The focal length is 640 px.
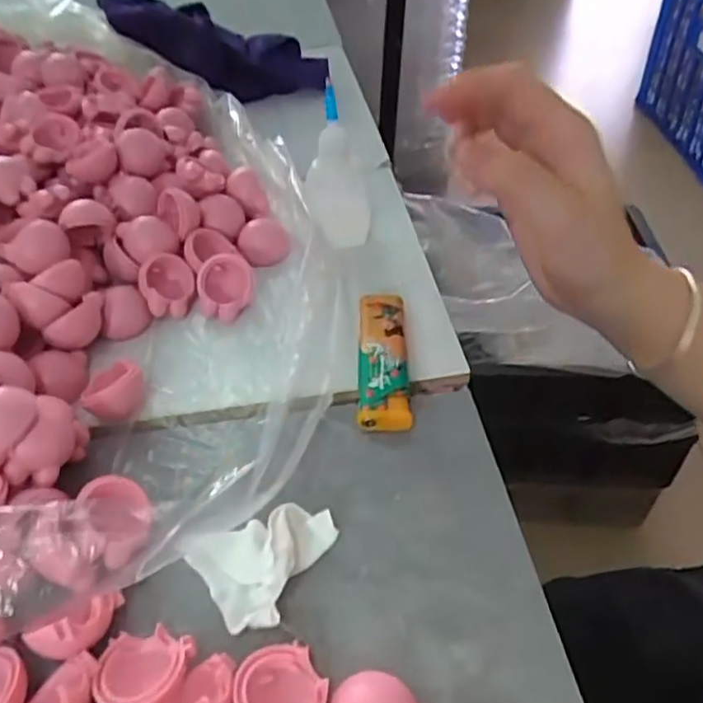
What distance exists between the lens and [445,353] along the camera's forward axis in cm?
30.2

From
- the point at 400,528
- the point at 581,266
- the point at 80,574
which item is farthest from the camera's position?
the point at 581,266

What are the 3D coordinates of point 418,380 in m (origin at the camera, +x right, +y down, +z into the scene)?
(0.031, 0.014, 0.301)

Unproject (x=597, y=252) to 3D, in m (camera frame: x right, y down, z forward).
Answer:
(0.111, -0.045, 0.296)

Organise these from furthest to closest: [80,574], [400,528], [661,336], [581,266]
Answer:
[661,336] > [581,266] > [400,528] > [80,574]

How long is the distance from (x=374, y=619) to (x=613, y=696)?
0.21 m

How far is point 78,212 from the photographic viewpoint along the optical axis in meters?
0.33

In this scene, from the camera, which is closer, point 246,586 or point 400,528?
point 246,586

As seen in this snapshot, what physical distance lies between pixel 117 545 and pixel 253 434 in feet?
0.25

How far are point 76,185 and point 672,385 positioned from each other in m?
0.35

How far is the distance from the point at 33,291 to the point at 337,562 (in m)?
0.18

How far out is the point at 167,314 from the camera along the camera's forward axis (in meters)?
0.33

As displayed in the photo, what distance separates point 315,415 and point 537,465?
0.79 metres

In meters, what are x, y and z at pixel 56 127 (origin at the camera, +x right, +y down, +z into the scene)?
(-0.171, -0.130, 0.367)

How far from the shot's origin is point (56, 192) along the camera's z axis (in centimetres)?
33.8

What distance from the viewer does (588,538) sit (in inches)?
42.33

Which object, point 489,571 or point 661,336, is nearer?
point 489,571

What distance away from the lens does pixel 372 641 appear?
21.8 cm

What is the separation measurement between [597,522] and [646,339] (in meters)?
0.83

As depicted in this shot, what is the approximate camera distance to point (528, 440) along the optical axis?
0.96 m

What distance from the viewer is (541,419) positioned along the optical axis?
36.53 inches

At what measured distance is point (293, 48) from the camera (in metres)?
0.51

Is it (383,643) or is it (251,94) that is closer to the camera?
(383,643)
